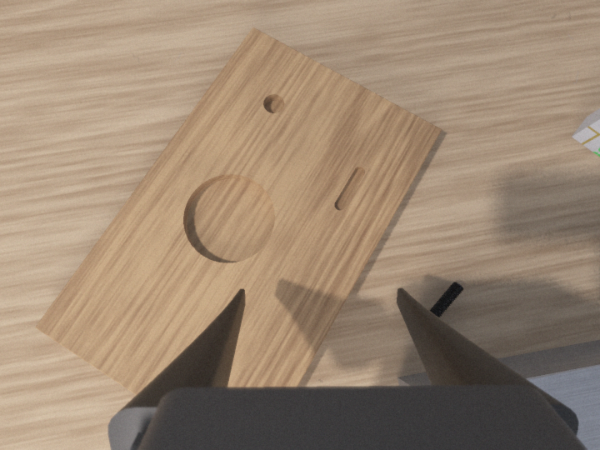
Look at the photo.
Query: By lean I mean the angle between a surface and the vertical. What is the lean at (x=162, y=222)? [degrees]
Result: 90
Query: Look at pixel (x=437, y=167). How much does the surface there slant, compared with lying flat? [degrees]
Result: 0
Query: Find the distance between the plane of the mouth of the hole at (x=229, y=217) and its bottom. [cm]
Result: 0.7
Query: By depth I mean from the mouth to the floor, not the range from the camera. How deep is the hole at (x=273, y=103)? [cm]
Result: 0.6
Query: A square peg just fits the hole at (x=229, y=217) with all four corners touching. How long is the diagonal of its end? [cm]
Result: 4.5
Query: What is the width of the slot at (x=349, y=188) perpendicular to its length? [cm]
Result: 0.5
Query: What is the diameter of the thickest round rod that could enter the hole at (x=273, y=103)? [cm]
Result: 1.1
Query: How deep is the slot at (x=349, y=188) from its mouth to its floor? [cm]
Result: 0.3
